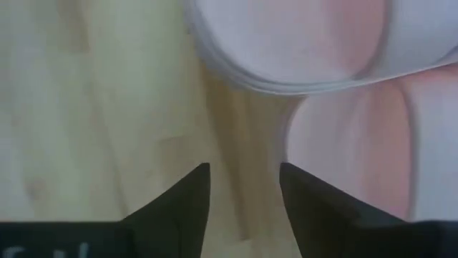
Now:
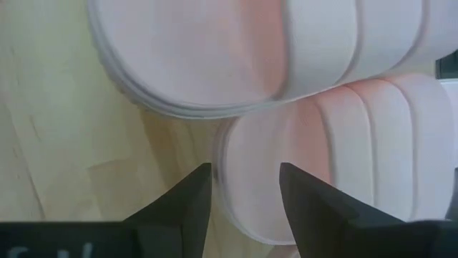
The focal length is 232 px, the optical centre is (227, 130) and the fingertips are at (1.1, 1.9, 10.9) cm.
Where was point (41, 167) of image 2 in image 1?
[114, 136]
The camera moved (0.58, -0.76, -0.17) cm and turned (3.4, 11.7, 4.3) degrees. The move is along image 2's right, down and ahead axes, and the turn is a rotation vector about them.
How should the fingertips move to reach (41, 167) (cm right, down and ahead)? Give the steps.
Same point in image 1: (114, 136)
Lens distortion: small
With the camera's turn undone = (114, 136) rotated by (-3.4, -11.7, -4.3) degrees = (49, 163)
Parallax in x = 49 - 41 = 8 px, too small to triangulate
Depth ~ 22.3 cm
Right of the camera ~ -18.2 cm
Down from the camera ~ 3.6 cm
Offset = (right, down, depth) - fingertips = (-18.2, 3.6, 22.3) - (1.1, 1.9, 10.9) = (-19.3, 1.7, 11.4) cm
Would the fingertips close on that exact spot? no
